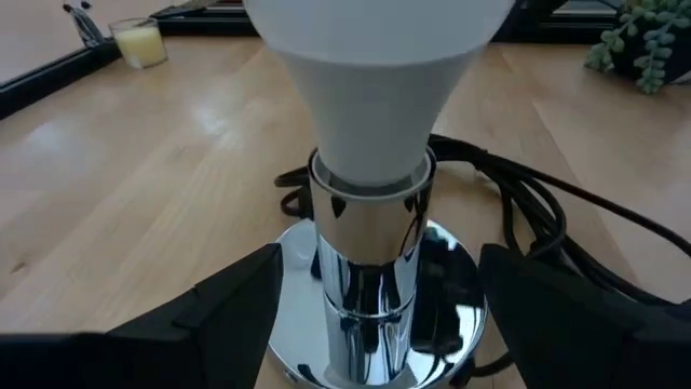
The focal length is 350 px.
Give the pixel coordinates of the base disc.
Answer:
(292, 362)

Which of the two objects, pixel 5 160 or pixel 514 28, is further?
pixel 514 28

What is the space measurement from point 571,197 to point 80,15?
0.565 m

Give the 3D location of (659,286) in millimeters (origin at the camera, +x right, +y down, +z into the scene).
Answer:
(158, 45, 176)

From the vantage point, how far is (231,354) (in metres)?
0.072

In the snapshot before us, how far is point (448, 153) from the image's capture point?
0.242 meters

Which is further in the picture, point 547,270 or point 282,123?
point 282,123

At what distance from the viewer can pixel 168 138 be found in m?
0.281

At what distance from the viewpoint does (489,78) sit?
1.260 feet

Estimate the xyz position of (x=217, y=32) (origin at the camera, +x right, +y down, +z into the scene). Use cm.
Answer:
(-19.1, -24.1, 50.6)

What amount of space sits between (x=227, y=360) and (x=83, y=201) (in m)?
0.217

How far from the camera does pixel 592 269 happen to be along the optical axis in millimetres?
173

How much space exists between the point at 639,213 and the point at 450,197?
4.43 inches

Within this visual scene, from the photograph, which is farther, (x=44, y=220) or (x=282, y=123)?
(x=282, y=123)

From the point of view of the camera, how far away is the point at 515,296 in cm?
8.7

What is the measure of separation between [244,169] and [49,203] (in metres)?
0.126

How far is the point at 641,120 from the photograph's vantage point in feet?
0.996

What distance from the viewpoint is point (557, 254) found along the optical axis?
18.1cm
